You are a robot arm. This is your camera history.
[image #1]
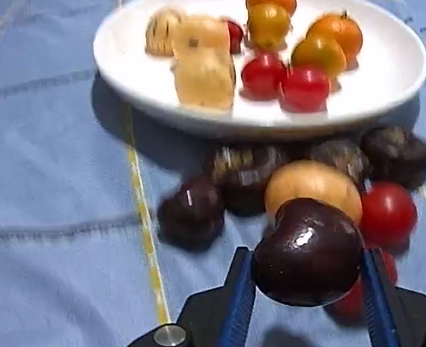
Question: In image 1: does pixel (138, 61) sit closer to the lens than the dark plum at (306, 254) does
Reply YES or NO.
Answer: NO

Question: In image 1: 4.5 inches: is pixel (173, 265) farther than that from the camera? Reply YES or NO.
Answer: YES

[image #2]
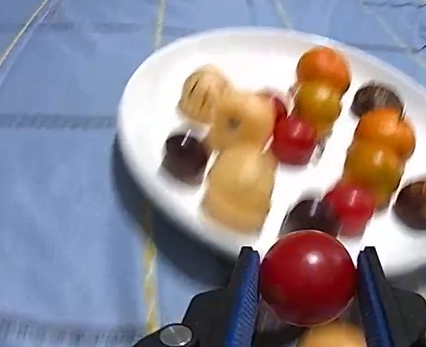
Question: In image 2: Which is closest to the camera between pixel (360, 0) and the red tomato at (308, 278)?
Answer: the red tomato at (308, 278)

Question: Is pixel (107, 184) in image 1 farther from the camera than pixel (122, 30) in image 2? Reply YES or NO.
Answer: NO

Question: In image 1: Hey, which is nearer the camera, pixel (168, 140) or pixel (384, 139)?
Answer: pixel (384, 139)

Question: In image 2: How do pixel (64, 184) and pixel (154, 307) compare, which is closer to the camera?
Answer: pixel (154, 307)

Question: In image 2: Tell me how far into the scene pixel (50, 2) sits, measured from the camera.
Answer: around 18.2 inches

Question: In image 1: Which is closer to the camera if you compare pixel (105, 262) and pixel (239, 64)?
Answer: pixel (105, 262)

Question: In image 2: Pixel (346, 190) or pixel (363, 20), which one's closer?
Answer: pixel (346, 190)

